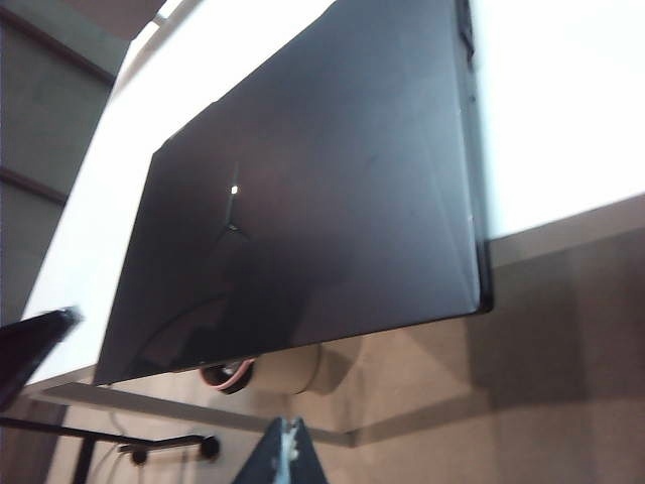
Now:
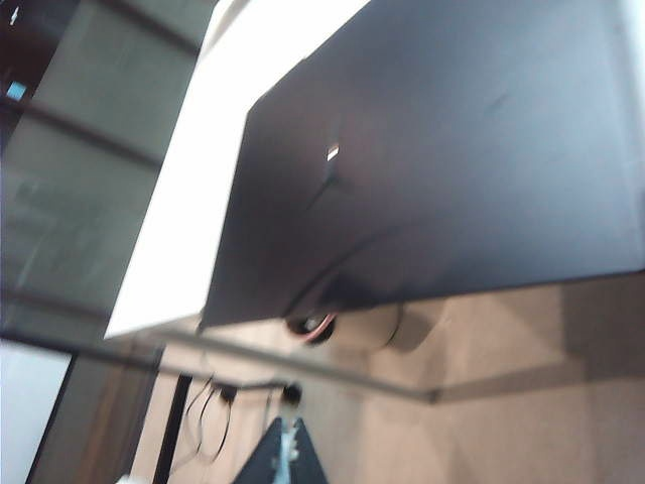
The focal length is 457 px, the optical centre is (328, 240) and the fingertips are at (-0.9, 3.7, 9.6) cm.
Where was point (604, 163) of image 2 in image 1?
[452, 217]
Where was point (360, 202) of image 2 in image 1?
[257, 245]
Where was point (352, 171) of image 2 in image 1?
[250, 216]
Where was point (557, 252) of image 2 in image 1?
[417, 296]
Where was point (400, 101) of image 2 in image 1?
[295, 149]
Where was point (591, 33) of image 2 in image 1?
[447, 102]
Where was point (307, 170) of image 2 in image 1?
[210, 212]
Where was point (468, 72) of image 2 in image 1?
[352, 128]
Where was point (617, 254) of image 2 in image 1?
[460, 298]
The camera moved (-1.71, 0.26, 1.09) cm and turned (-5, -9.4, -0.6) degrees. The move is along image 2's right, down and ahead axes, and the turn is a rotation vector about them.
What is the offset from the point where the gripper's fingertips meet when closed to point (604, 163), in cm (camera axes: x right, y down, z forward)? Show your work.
In image 1: (452, 217)
Lens distortion: small
With the camera's turn undone = (452, 217) rotated by (5, 9.4, 0.6) degrees = (539, 176)
Parallax in x = 539 − 604 = -65 px
Pixels from centre = 539 − 328 = 211 px
Depth = (focal length × move right − pixels from centre × move ahead) ÷ parallax = (457 × (-1.71) − 211 × 1.09) ÷ (-65) = (-781.47 − 229.99) ÷ (-65) = -1011.46 ÷ (-65) = 15.6 cm
Right of the camera = (x − centre x) × depth ÷ focal length = (604 − 328) × 15.6 ÷ 457 = 9.4 cm
Down from the camera = (y − centre y) × depth ÷ focal length = (163 − 240) × 15.6 ÷ 457 = -2.6 cm
Offset = (right, down, depth) − fingertips = (9.4, -2.6, 15.6) − (-0.9, 3.7, 9.6) = (10.3, -6.3, 6.0) cm
Would the fingertips close on that exact spot? no
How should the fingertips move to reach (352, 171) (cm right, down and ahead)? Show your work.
In image 1: (250, 216)
Lens distortion: small
With the camera's turn undone = (250, 216) rotated by (5, 9.4, 0.6) degrees = (326, 176)
Parallax in x = 326 − 352 = -26 px
Pixels from centre = 326 − 328 = -2 px
Depth = (focal length × move right − pixels from centre × move ahead) ÷ parallax = (457 × (-1.71) − (-2) × 1.09) ÷ (-26) = (-781.47 − (-2.18)) ÷ (-26) = -779.29 ÷ (-26) = 30.0 cm
Right of the camera = (x − centre x) × depth ÷ focal length = (352 − 328) × 30.0 ÷ 457 = 1.6 cm
Down from the camera = (y − centre y) × depth ÷ focal length = (171 − 240) × 30.0 ÷ 457 = -4.5 cm
Offset = (right, down, depth) − fingertips = (1.6, -4.5, 30.0) − (-0.9, 3.7, 9.6) = (2.5, -8.2, 20.4) cm
Would the fingertips close on that exact spot? no
